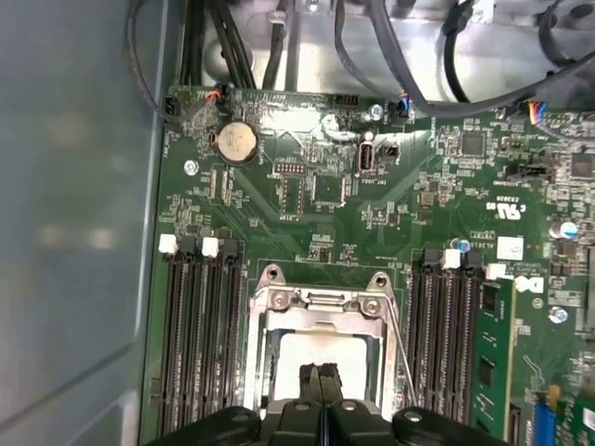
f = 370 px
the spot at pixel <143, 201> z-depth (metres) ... 0.18
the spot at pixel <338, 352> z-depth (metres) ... 0.18
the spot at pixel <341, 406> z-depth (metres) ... 0.11
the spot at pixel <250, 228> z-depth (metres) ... 0.19
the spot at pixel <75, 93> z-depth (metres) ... 0.12
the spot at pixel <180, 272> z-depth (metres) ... 0.19
